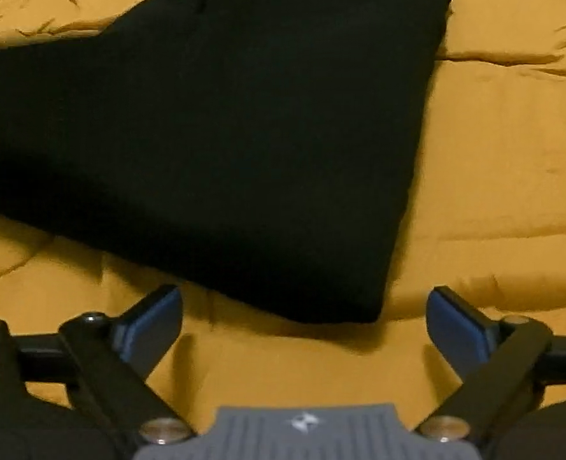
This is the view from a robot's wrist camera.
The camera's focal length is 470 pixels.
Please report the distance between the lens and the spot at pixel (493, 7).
Approximately 362 millimetres.

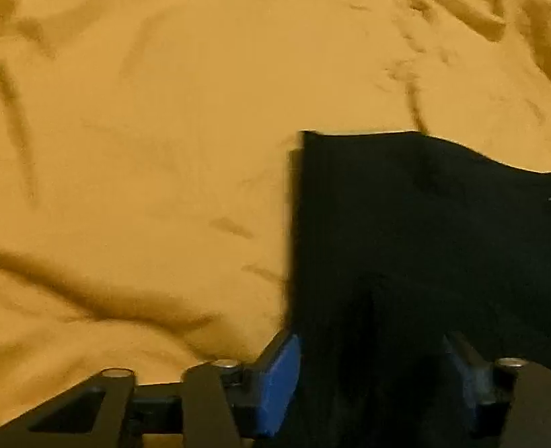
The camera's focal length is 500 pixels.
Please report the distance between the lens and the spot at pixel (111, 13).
Approximately 260 millimetres.

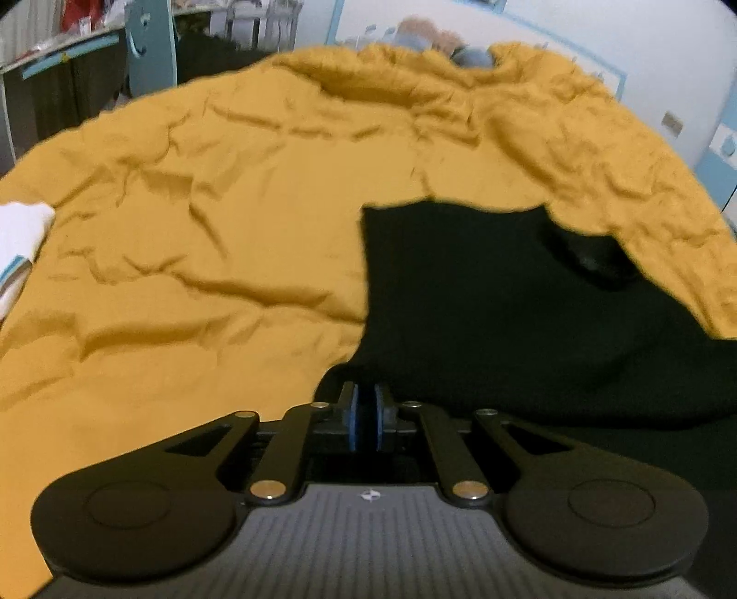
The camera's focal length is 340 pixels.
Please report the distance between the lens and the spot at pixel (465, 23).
Approximately 1266 millimetres.

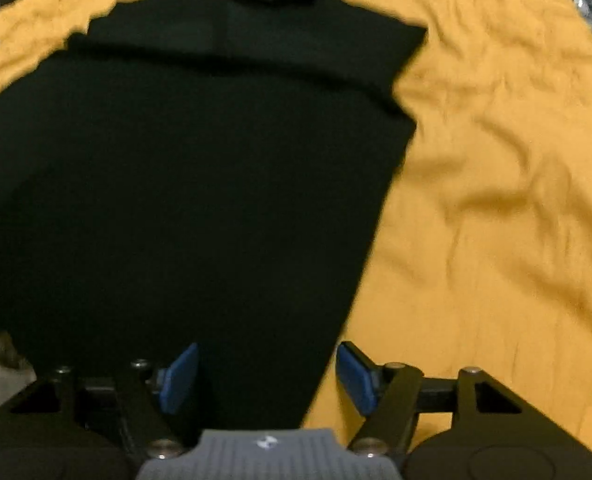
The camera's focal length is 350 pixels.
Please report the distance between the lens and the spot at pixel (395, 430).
Approximately 61 millimetres.

